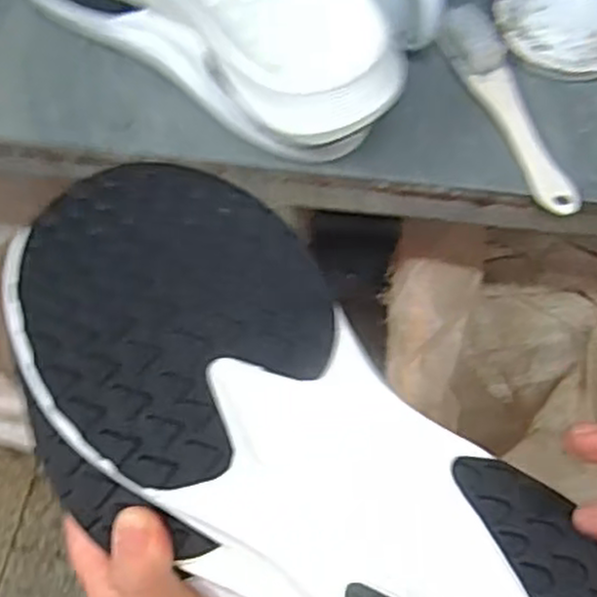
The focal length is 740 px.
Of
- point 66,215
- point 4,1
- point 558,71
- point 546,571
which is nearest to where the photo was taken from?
point 546,571

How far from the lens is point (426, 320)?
822 millimetres

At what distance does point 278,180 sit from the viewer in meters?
0.50

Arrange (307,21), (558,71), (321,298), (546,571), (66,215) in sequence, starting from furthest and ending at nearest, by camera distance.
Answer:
(558,71) → (307,21) → (66,215) → (321,298) → (546,571)

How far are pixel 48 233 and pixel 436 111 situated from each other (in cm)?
28.8

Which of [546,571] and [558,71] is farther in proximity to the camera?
[558,71]

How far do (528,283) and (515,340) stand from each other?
0.09 m

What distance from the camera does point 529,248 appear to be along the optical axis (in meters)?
1.04

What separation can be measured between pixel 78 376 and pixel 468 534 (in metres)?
0.15

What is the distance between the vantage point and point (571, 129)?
1.594ft

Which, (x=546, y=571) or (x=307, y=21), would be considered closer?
(x=546, y=571)

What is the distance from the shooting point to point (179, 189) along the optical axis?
308mm

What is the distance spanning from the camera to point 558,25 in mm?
492

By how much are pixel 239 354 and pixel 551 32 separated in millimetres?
349

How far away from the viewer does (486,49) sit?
500mm

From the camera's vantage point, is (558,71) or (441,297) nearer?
(558,71)

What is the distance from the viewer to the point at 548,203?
1.513ft

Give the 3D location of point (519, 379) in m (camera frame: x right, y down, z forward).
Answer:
(0.346, 0.128, 1.117)

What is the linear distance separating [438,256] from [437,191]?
0.40m

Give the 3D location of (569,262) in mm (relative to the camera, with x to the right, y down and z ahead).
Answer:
(387, -49, 1032)

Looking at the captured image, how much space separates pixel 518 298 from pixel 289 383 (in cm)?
90.1

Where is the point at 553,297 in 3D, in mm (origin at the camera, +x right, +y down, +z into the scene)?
(389, -1, 1097)

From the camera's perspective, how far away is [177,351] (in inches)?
10.74
